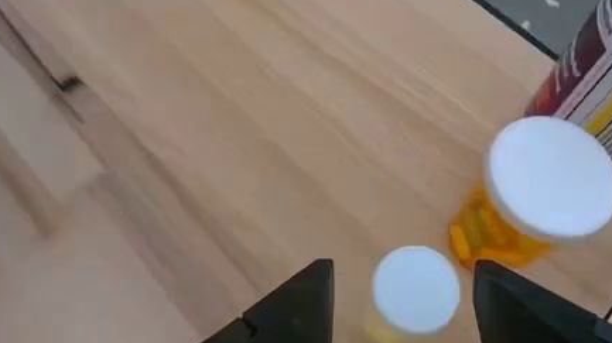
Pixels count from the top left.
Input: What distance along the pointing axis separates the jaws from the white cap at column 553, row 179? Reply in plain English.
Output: Ignoring sideways offset, the white cap at column 553, row 179 is ahead of the fingertips along the approach axis by 4.9 cm.
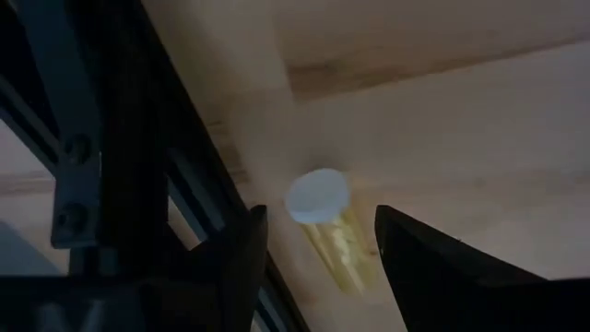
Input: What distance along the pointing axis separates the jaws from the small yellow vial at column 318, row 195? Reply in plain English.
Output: Ignoring sideways offset, the small yellow vial at column 318, row 195 is ahead of the fingertips along the approach axis by 2.2 cm.
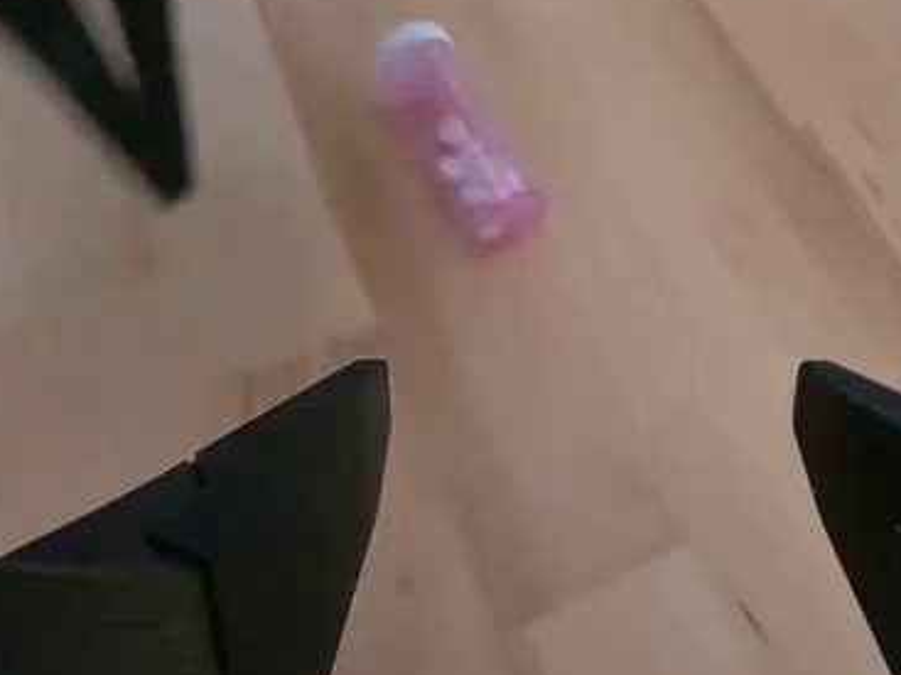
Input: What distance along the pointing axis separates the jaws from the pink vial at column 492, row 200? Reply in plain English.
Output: Ignoring sideways offset, the pink vial at column 492, row 200 is ahead of the fingertips along the approach axis by 11.0 cm.
